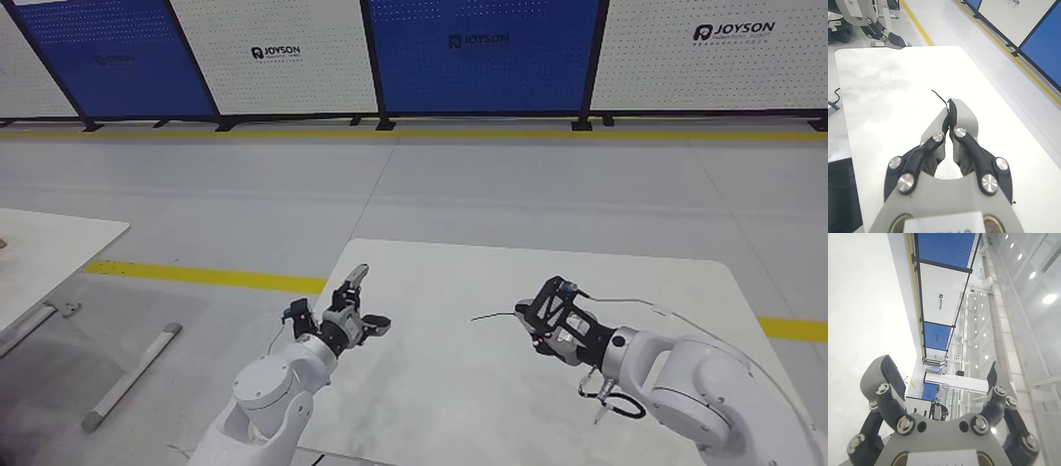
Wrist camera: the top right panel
What's the camera's distance to pixel (1051, 70) (feet)? Roughly is fine.
Answer:
5
In this image, is pixel (884, 123) over 0.54 ft away from the camera? (Y/N)
Answer:
Y
What's the distance to pixel (1036, 12) from the camera position (feet)? Roughly is fine.
Answer:
5
which one is more distant pixel (1025, 23) or pixel (936, 1)
Answer:
pixel (936, 1)
